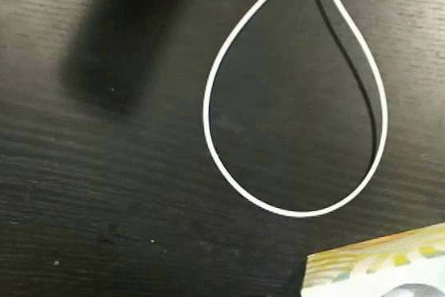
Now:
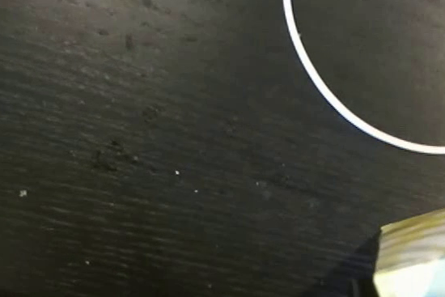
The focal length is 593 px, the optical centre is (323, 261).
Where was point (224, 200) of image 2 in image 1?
[183, 254]
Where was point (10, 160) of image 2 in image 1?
[47, 243]
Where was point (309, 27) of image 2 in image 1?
[224, 150]
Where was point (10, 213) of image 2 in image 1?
[49, 275]
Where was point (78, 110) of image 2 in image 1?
[87, 209]
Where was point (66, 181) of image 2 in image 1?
[83, 252]
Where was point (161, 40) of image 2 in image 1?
[135, 164]
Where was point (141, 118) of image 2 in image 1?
[127, 210]
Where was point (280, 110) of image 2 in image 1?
[211, 198]
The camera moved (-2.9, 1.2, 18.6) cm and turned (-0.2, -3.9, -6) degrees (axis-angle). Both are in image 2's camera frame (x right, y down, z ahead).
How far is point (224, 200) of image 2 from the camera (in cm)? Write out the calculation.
In image 1: (183, 254)
Lens distortion: small
Corrected for the turn = (183, 254) rotated by (0.2, 3.9, 6) degrees = (226, 240)
Disparity in y = 240 - 200 = 40 px
Pixels from centre = 240 - 261 = -21 px
Depth = (focal length * move down - pixels from centre * move ahead) / disparity = (593 * 1.2 - (-21) * 18.6) / 40 = (711.6 - (-390.6)) / 40 = 1102.2 / 40 = 27.6 cm
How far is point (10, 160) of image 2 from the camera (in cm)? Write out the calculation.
In image 1: (47, 243)
Lens distortion: small
Corrected for the turn = (47, 243) rotated by (0.2, 3.9, 6) degrees = (98, 216)
Disparity in x = 98 - 10 = 88 px
Pixels from centre = 98 - 323 = -225 px
Depth = (focal length * move right - pixels from centre * move ahead) / disparity = (593 * (-2.9) - (-225) * 18.6) / 88 = (-1719.7 - (-4185)) / 88 = 2465.3 / 88 = 28.0 cm
